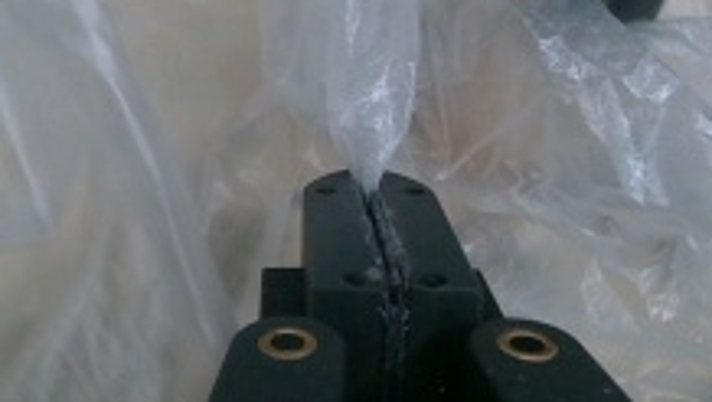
Is the plastic bag at (96, 122) nearer than 20 cm to the camera or not?
Yes.

please estimate depth for the spot at pixel (217, 24)
Give it in centimeters. No need to be exact. Just the number.
16

Say how far the spot at pixel (576, 1) is from the plastic bag at (96, 122). Give it in centimeters. No need to be exact. Just the number.
10

The spot at pixel (534, 161) from the spot at pixel (145, 279), distance? Give it in centimeters. No need to be exact. Just the number.
8

What's the distance from my viewpoint to the spot at pixel (524, 76)? Give it in centimeters. No need to be exact. Just the number.
14

